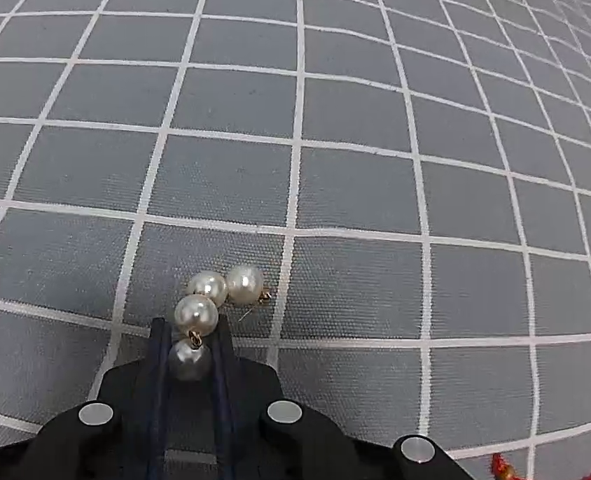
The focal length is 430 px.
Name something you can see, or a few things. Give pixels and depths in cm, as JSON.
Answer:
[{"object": "grey checked bedspread", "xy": [191, 87], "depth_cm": 16.3}]

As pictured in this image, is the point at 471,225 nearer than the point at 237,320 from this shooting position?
No

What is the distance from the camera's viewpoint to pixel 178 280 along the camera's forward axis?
12.7 centimetres

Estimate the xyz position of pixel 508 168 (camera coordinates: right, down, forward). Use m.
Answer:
(0.102, -0.032, 0.183)

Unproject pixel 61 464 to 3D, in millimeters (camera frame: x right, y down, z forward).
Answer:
(-38, 40, 59)

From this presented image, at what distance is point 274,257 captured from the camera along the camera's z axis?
13.7cm

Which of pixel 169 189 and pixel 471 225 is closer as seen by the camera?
pixel 169 189

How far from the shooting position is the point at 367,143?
6.60 inches

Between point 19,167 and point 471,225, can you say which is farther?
point 471,225

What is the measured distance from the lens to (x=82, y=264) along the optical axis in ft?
0.398

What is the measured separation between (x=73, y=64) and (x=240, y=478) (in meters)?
0.171

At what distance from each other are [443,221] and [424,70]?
0.289 ft

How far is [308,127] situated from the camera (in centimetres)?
16.5

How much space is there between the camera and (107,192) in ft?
0.441

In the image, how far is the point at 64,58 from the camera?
15.8 cm

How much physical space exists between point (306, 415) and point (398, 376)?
0.181 feet

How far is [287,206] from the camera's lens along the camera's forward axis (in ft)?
0.481

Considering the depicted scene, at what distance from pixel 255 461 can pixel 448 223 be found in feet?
0.384
